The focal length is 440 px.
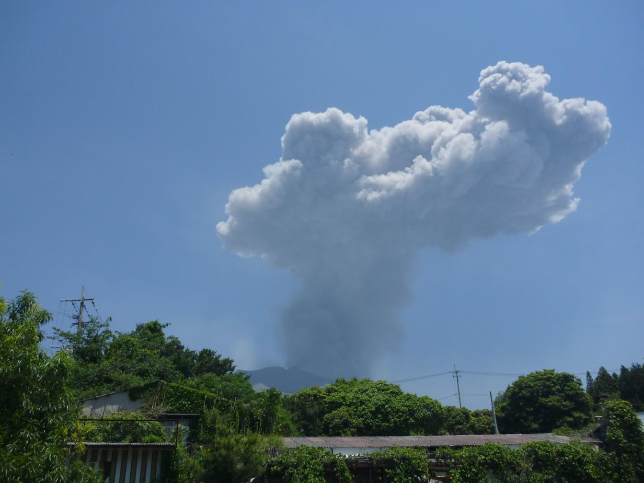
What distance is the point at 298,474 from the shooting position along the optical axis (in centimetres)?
1308

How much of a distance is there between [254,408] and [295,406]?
57.2 ft

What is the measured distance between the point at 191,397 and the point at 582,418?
98.6 feet

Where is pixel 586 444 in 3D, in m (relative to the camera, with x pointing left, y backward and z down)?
(-9.18, -15.15, 7.04)

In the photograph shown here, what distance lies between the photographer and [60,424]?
390 inches

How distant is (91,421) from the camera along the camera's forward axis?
14613 millimetres

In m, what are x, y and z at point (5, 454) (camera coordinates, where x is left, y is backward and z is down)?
(5.90, -8.36, 3.97)

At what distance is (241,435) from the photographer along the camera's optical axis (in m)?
12.1

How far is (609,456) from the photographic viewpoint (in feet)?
47.7

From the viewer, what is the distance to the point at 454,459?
14181 mm

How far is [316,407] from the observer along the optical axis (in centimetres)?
3446

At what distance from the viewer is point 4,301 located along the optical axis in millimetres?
10571

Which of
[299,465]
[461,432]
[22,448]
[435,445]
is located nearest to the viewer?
[22,448]

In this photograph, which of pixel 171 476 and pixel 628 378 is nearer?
pixel 171 476

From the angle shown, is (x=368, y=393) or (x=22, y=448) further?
(x=368, y=393)

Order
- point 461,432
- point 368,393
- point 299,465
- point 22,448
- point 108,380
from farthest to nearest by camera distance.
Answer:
1. point 461,432
2. point 368,393
3. point 108,380
4. point 299,465
5. point 22,448

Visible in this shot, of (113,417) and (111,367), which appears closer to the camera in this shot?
(113,417)

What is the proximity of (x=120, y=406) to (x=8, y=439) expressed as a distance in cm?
1016

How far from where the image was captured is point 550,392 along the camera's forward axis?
116ft

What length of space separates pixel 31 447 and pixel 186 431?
8555mm

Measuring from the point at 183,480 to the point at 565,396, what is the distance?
32.0 meters

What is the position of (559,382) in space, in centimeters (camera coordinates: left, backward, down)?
(-1929, -3554, 1144)

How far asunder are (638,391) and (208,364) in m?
37.1
